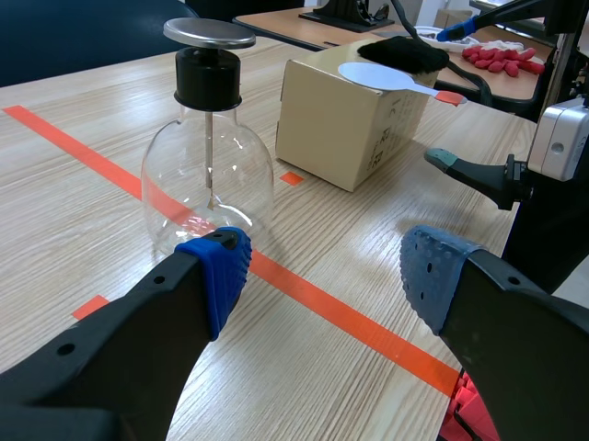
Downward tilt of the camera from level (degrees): 40 deg
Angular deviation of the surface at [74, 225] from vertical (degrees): 90 deg
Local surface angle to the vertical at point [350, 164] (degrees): 0 deg
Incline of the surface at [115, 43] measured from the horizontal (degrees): 45 deg
